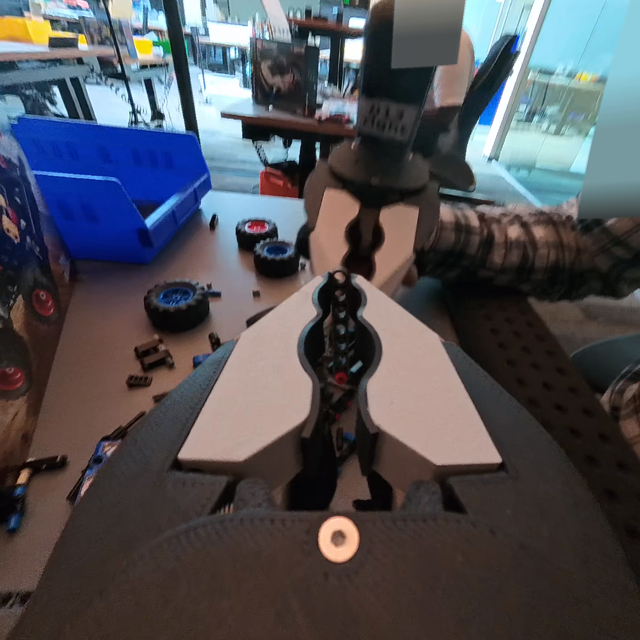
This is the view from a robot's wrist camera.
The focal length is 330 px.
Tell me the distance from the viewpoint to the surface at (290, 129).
The depth is 1465 millimeters.
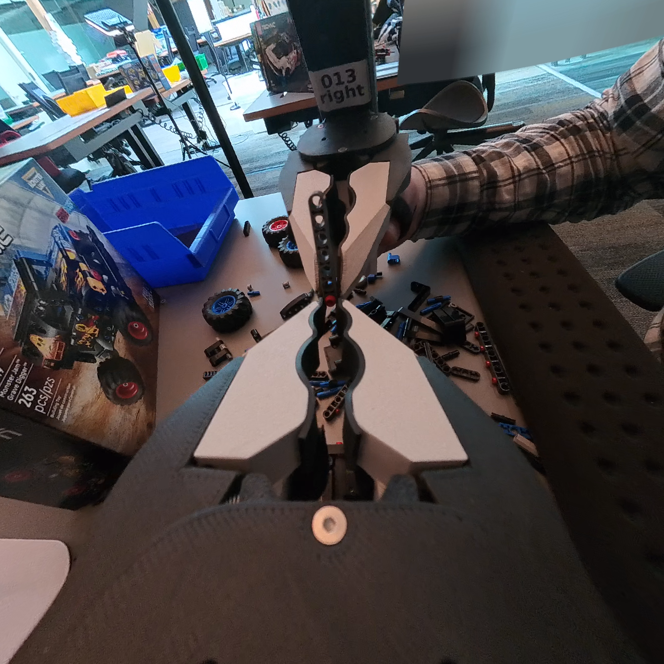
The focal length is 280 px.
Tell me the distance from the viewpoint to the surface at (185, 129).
The depth is 3365 millimeters.
